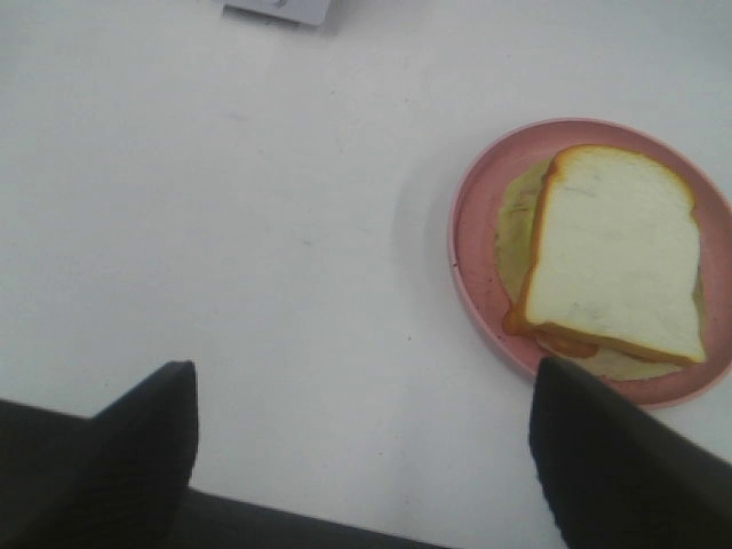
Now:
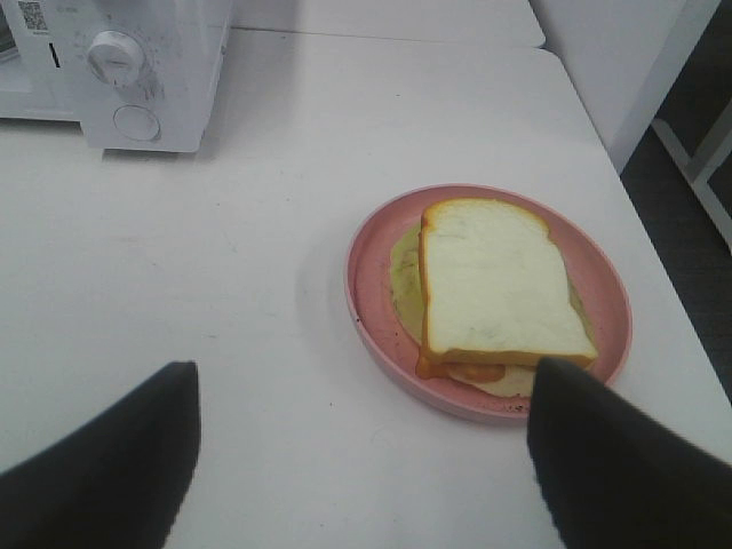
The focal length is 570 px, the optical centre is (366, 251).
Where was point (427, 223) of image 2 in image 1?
[556, 170]
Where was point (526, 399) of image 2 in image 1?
[611, 381]
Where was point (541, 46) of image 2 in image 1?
out of view
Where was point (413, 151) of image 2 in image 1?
[558, 61]
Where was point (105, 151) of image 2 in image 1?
[225, 7]
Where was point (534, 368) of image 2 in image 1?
[630, 355]
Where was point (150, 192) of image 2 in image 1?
[265, 64]
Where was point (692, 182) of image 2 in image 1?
out of view
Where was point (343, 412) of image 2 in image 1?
[420, 348]
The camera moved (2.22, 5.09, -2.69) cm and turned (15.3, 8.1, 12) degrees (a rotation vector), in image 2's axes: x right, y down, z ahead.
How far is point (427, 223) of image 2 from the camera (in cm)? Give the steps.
Same point in image 1: (556, 170)
Lens distortion: small
Without the rotation = (556, 170) rotated by (-15.3, -8.1, -12) degrees = (464, 294)
Shift in y = 294 − 223 = 71 px
Pixels from centre = 294 − 251 = 43 px
Depth = (focal length × move down − pixels from centre × move ahead) ÷ shift = (570 × 5.09 − 43 × (-2.69)) ÷ 71 = (2901.3 − (-115.67)) ÷ 71 = 3016.97 ÷ 71 = 42.5 cm
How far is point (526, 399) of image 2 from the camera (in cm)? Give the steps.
Same point in image 1: (611, 381)
Lens distortion: small
Without the rotation = (611, 381) rotated by (-15.3, -8.1, -12) degrees = (576, 492)
Shift in y = 492 − 399 = 93 px
Pixels from centre = 492 − 251 = 241 px
Depth = (focal length × move down − pixels from centre × move ahead) ÷ shift = (570 × 5.09 − 241 × (-2.69)) ÷ 93 = (2901.3 − (-648.29)) ÷ 93 = 3549.59 ÷ 93 = 38.2 cm
